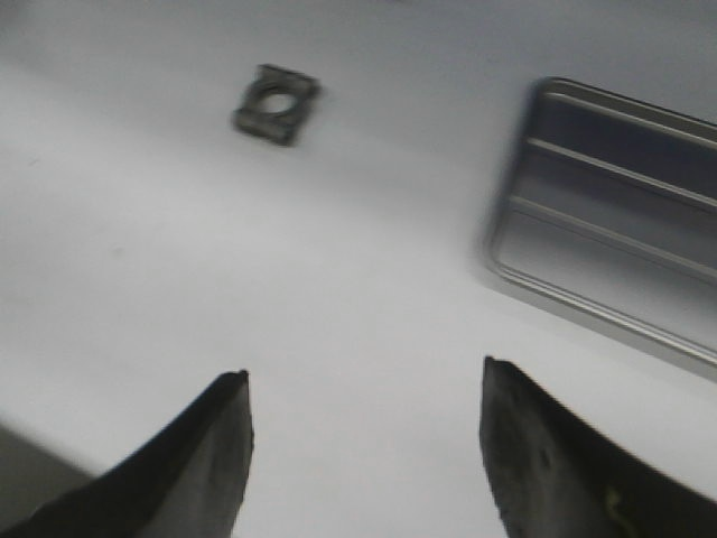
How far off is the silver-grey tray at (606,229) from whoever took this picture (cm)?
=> 31.7
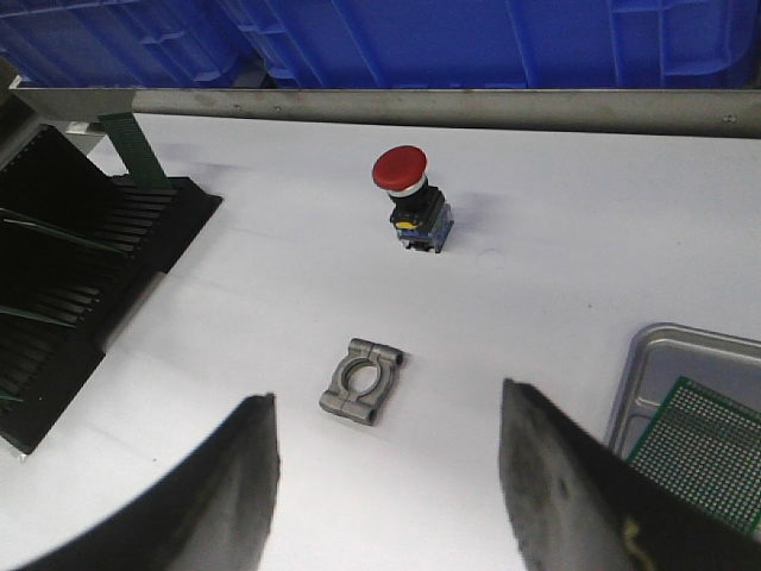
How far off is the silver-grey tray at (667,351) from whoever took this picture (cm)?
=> 32.8
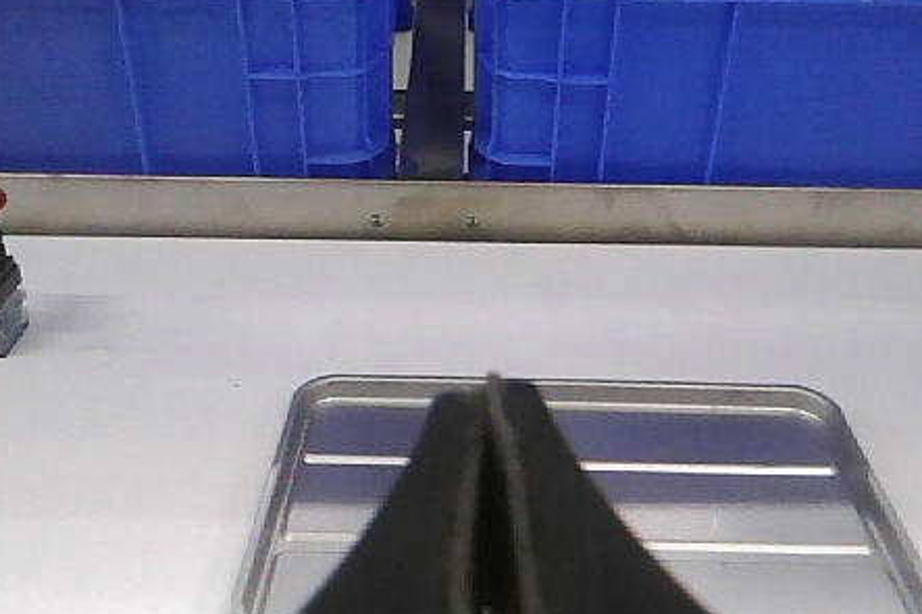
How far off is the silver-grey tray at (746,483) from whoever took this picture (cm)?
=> 40.9
